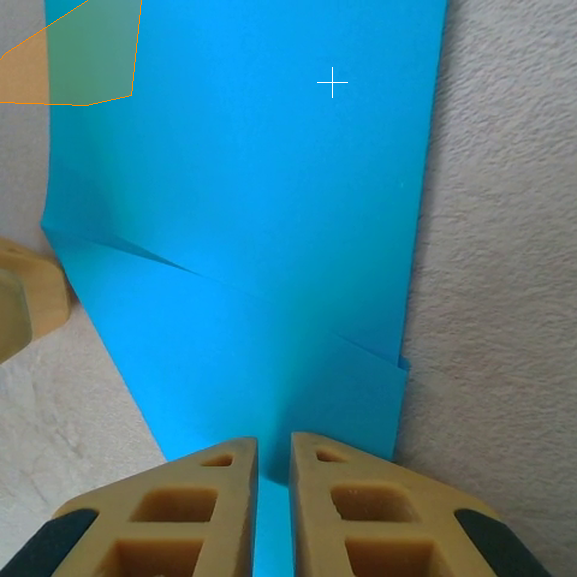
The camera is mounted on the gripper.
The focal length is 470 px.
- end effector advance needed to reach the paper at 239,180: 0.019 meters
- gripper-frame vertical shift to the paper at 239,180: 0.050 meters up
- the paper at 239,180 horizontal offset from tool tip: 0.007 meters left
